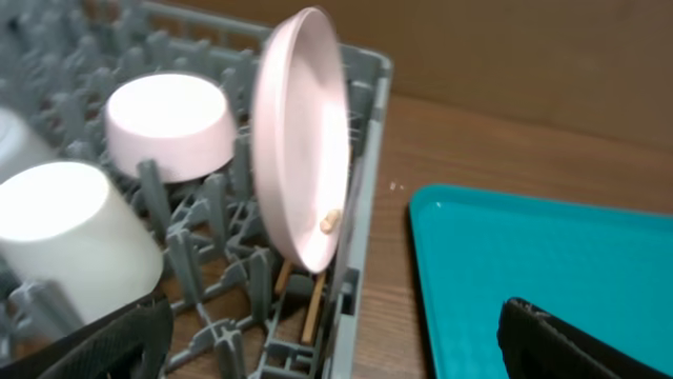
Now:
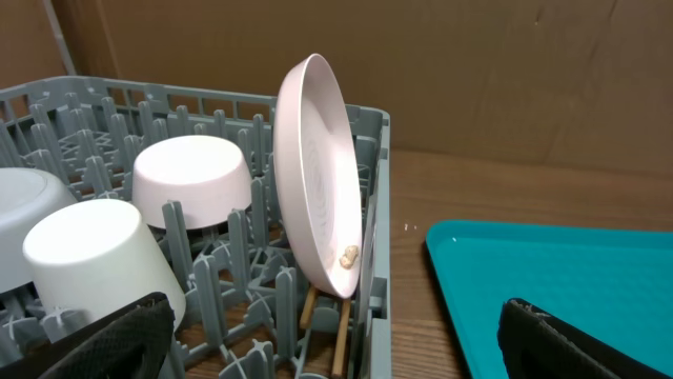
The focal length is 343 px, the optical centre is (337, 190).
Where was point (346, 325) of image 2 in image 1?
[320, 292]
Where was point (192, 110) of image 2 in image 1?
[175, 33]
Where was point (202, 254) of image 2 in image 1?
[181, 209]
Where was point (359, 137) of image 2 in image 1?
[355, 83]
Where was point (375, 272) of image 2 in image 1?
[350, 258]
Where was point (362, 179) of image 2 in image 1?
[353, 130]
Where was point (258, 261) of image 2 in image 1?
[238, 217]
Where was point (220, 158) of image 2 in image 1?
[201, 108]
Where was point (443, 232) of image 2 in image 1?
[428, 197]
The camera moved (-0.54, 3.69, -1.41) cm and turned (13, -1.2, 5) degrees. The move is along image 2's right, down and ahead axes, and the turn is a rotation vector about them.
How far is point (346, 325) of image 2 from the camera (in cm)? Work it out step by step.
Match in image 1: (320, 292)
Lens distortion: small
With the camera's turn undone = (320, 292) rotated by (-13, 1.2, -5) degrees = (339, 385)
Parallax in y = 385 - 325 = 60 px
Pixels from centre = 385 - 190 = 195 px
Depth = (focal length * move down - pixels from centre * move ahead) / parallax = (343 * 3.69 - 195 * (-1.41)) / 60 = (1265.67 - (-274.95)) / 60 = 1540.62 / 60 = 25.7 cm
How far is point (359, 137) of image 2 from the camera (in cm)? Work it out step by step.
Match in image 1: (355, 83)
Lens distortion: small
With the camera's turn undone = (355, 83) rotated by (-13, 1.2, -5) degrees = (356, 162)
Parallax in y = 162 - 137 = 25 px
Pixels from centre = 162 - 190 = -28 px
Depth = (focal length * move down - pixels from centre * move ahead) / parallax = (343 * 3.69 - (-28) * (-1.41)) / 25 = (1265.67 - 39.48) / 25 = 1226.19 / 25 = 49.0 cm
